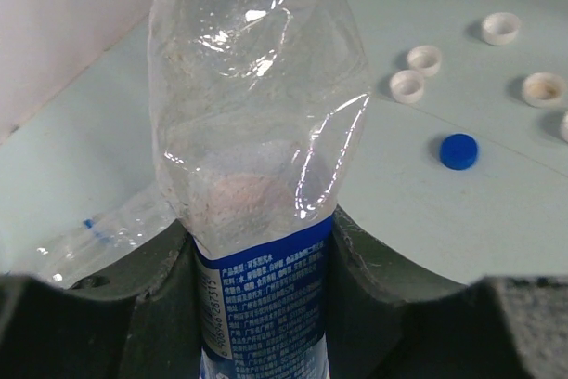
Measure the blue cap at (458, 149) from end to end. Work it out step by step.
Actual size: about 3.0 cm
Edge pixels: (458, 134), (458, 169)
Apparent size = 169 - 134 = 35 px
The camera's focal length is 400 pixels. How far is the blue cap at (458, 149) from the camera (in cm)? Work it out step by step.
Depth = focal length * actual size / apparent size = 400 * 3.0 / 35 = 34.3 cm
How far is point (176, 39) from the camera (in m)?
0.089
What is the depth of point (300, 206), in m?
0.097
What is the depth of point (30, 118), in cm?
58.3
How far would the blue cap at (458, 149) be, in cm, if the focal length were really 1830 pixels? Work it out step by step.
Depth = focal length * actual size / apparent size = 1830 * 3.0 / 35 = 156.9 cm
